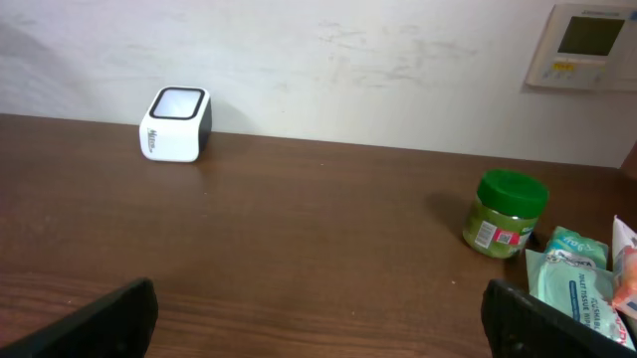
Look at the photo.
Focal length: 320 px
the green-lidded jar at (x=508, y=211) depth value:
34.1 cm.
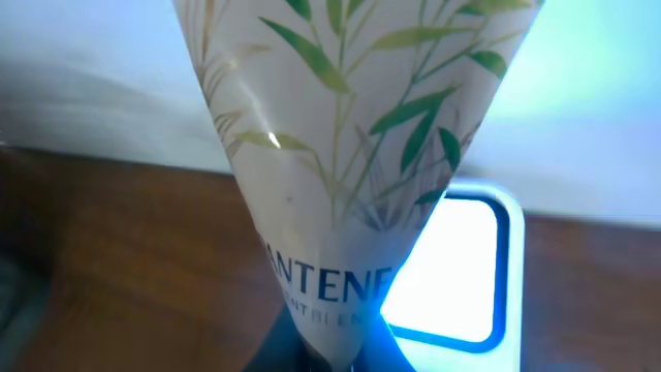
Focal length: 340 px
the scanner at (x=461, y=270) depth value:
18.7 cm.
